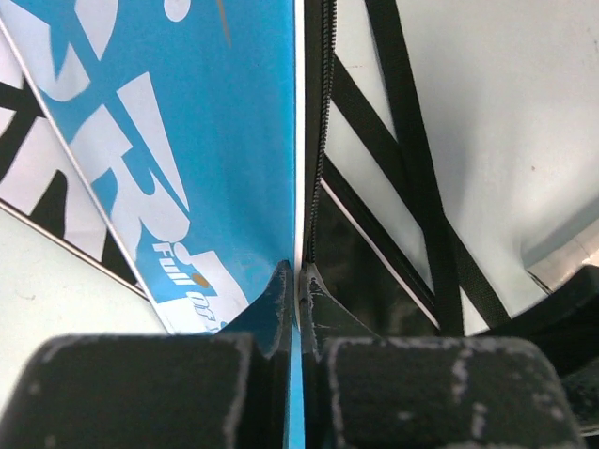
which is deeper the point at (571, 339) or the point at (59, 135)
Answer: the point at (59, 135)
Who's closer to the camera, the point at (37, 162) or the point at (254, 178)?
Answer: the point at (254, 178)
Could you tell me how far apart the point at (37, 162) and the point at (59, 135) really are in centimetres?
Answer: about 3.0 cm
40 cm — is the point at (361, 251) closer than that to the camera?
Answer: yes
